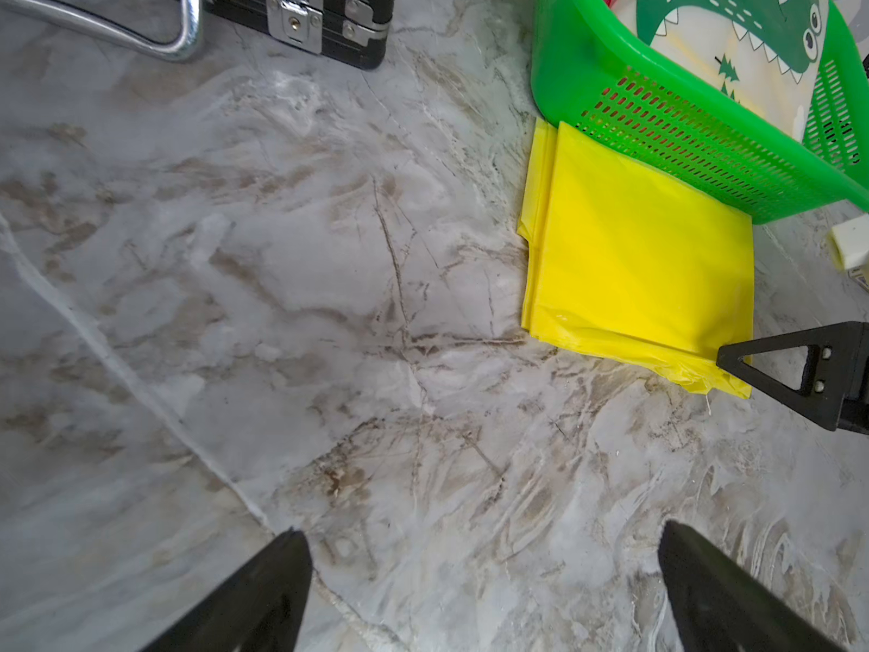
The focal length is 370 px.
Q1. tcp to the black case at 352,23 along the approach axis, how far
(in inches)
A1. approx. 8.0in

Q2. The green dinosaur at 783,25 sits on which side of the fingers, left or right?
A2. right

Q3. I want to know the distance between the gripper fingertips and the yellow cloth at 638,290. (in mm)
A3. approx. 235mm

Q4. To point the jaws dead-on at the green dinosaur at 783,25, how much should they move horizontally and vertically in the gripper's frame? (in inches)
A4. right by 9.4in and up by 6.5in

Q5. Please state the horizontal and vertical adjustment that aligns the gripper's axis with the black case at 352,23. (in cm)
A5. left by 7.8cm and up by 14.4cm

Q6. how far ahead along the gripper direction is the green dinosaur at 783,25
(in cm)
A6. approx. 30.5cm

